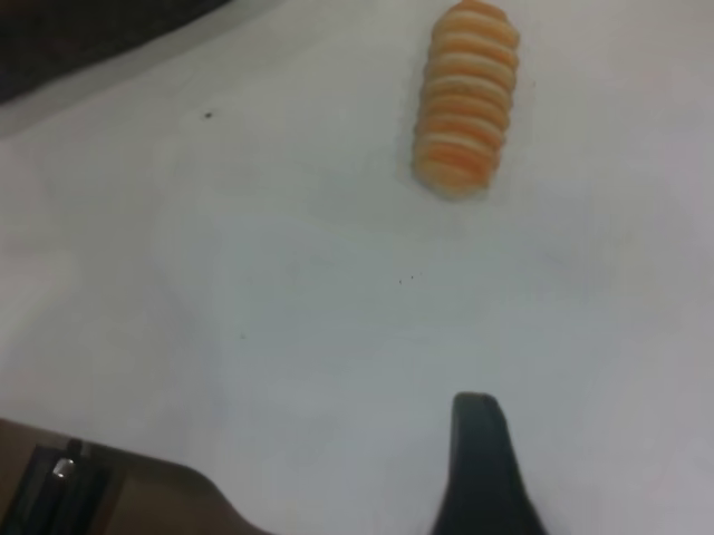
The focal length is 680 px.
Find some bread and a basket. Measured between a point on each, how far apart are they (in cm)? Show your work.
Bread: pixel (465, 98), depth ≈ 45.6 cm
Basket: pixel (78, 32), depth ≈ 47.5 cm
Gap in the image plane ≈ 27.0 cm
Depth gap = 47.5 − 45.6 = 1.9 cm
Straight-line distance = √(gap in the image plane² + depth gap²) = √(27.0² + 1.9²) = 27.1 cm
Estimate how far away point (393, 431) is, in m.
0.428
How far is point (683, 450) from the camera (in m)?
0.418
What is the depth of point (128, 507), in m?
1.089
